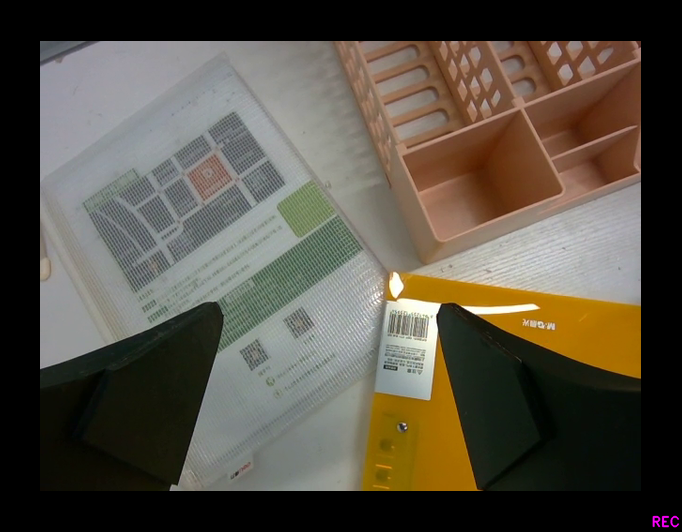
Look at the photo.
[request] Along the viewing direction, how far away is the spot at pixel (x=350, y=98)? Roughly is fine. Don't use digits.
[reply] thirty-three centimetres
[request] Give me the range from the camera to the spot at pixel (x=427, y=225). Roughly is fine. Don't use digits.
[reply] twenty-three centimetres
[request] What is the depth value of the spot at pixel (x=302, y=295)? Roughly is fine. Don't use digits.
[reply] thirty-one centimetres
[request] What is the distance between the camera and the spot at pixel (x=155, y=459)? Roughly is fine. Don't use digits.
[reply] ten centimetres
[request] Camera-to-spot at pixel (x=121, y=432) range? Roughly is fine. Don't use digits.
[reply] eight centimetres
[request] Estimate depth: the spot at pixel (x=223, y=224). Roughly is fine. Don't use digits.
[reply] thirty-two centimetres
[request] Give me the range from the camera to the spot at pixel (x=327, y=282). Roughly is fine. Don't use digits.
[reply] thirty-one centimetres
